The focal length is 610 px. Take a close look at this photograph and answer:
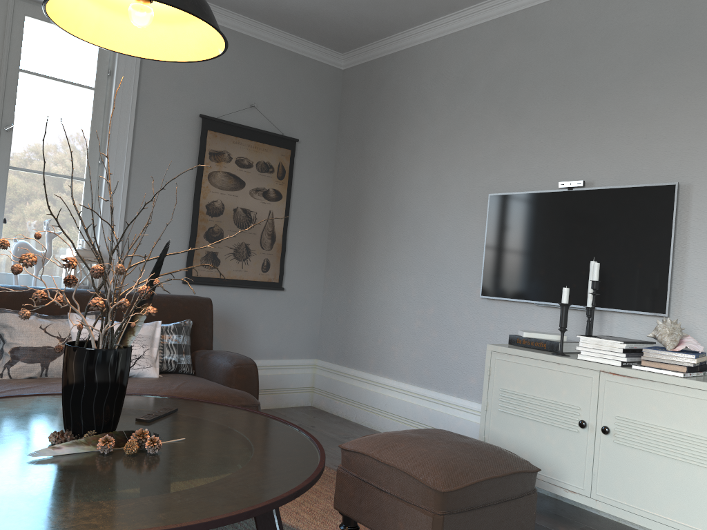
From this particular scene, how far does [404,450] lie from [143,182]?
2.60 metres

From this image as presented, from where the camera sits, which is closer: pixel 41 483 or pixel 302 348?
pixel 41 483

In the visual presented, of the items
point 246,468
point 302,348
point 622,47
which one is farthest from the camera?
point 302,348

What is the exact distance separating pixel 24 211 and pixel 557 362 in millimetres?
2989

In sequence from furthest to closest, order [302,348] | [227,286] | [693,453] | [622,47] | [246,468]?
[302,348] > [227,286] > [622,47] > [693,453] > [246,468]

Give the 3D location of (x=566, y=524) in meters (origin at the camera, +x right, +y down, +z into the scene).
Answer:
(0.95, 1.18, 2.74)

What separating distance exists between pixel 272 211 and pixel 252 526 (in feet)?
8.21

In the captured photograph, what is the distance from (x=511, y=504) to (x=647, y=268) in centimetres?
135

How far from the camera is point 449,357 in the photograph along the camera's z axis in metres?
3.76

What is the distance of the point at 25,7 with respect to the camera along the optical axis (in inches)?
137

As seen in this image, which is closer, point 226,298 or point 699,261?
point 699,261

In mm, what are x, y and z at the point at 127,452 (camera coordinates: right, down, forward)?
(-599, 507, 1621)

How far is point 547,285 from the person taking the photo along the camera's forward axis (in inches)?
127

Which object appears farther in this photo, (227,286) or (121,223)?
(227,286)

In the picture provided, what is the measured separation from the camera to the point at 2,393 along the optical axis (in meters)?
2.40

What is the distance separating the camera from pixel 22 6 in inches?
136

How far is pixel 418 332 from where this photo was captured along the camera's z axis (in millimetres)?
3971

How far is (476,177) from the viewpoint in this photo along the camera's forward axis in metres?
3.71

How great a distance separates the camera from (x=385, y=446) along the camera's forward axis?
2.17 metres

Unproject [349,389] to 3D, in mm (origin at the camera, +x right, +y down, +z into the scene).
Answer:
(-27, 922, 4388)

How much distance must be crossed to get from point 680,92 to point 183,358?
2.76m

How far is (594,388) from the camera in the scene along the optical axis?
8.10 ft

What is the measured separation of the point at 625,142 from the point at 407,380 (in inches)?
77.1
